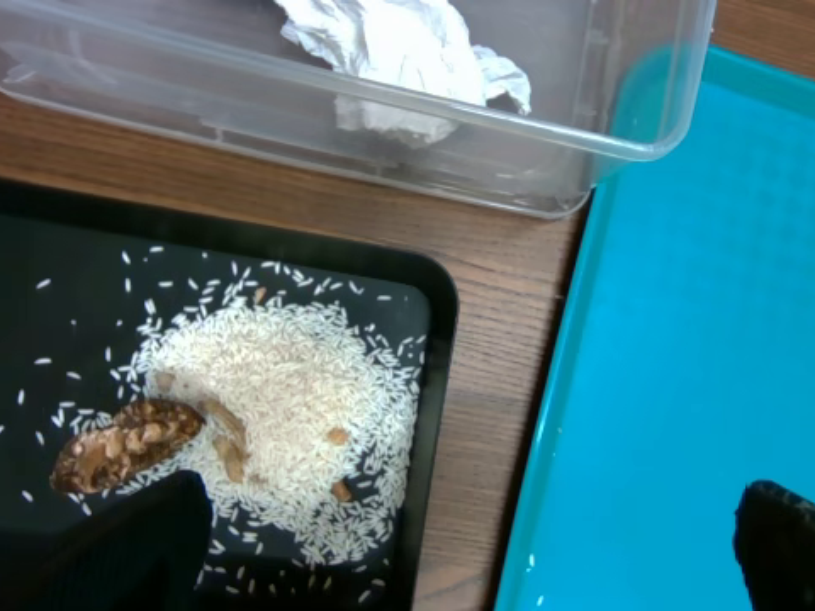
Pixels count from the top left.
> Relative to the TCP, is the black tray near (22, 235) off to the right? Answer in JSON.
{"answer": false}
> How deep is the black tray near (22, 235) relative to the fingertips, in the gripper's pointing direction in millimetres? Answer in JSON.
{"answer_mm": 186}
